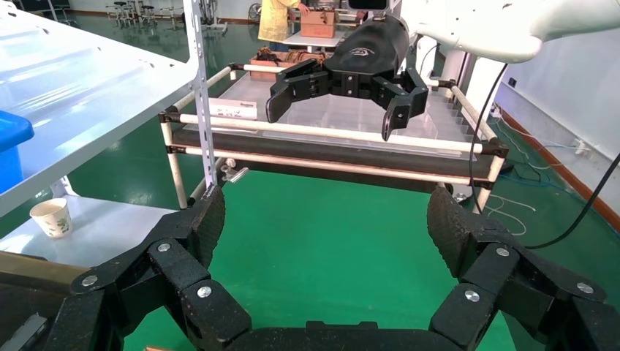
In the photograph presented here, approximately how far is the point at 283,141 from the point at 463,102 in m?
0.719

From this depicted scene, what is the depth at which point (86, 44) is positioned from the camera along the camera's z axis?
62.2cm

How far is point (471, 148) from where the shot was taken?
0.884 metres

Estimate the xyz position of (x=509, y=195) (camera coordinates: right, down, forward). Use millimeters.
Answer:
(1343, 110, 2139)

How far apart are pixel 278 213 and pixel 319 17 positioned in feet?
8.430

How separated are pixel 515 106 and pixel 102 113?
3475mm

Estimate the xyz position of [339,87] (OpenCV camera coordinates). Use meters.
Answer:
(0.029, -0.093, 0.323)

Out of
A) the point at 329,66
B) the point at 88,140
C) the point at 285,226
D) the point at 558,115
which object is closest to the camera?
the point at 329,66

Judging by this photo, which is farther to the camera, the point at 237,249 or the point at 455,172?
the point at 455,172

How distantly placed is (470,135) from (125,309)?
1.132m

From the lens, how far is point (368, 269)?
580 mm

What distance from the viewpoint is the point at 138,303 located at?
0.100 meters

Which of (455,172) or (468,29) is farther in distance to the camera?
(455,172)

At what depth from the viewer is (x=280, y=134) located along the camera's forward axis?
1.004 metres

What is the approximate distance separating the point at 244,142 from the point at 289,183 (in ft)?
0.971

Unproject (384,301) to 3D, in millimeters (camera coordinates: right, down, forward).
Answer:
(121, 202, 525)

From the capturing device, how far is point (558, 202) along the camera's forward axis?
2104 mm

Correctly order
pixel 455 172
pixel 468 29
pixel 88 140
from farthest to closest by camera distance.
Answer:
pixel 455 172 > pixel 468 29 > pixel 88 140

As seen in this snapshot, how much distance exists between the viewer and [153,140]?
8.242 feet

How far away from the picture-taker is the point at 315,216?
27.26 inches

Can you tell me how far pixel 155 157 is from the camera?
2.311 metres

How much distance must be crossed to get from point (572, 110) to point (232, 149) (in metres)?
2.566
